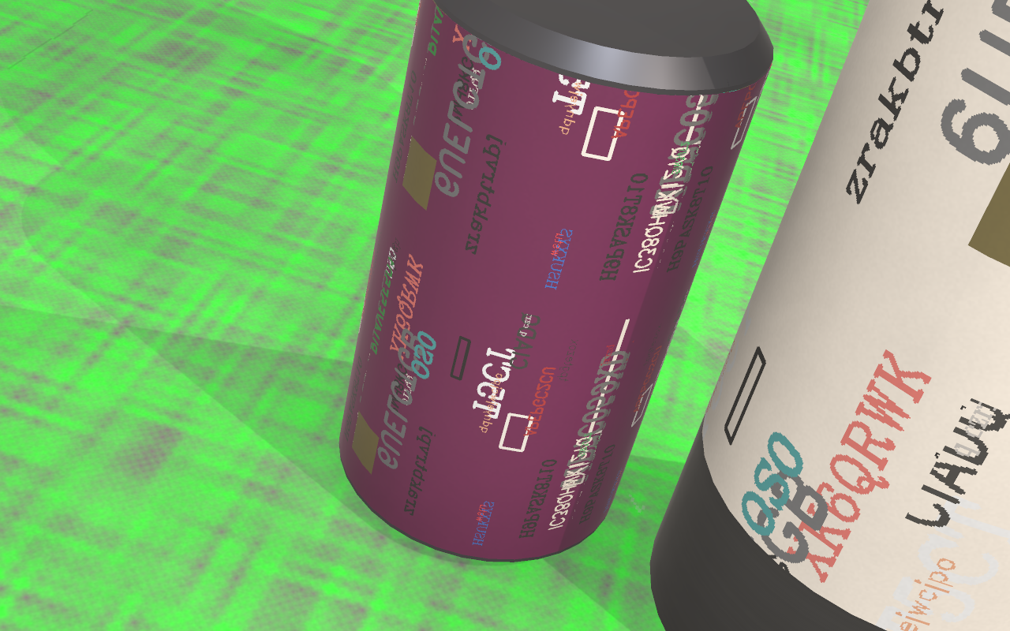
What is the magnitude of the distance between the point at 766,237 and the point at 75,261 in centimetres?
22.1

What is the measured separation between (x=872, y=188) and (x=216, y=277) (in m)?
0.193

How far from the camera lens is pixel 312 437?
11.72 inches

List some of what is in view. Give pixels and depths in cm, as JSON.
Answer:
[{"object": "can", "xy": [538, 257], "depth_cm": 22.7}]

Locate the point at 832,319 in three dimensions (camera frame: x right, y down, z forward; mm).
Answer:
(56, 1, 216)

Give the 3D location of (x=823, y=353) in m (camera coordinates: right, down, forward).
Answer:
(0.055, 0.007, 0.219)

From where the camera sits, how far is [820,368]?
22.0cm

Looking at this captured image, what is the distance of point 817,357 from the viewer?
220 millimetres

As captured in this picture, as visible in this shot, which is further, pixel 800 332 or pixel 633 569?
pixel 633 569

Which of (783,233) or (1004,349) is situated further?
(783,233)

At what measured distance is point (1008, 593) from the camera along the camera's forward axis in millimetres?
220

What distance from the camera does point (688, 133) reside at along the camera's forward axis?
217 mm

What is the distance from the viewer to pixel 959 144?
0.189 metres

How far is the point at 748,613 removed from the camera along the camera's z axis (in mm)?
247

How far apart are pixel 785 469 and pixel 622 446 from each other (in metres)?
0.047

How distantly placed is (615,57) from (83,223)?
194mm

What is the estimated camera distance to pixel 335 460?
293 millimetres

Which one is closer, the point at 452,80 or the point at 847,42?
the point at 452,80
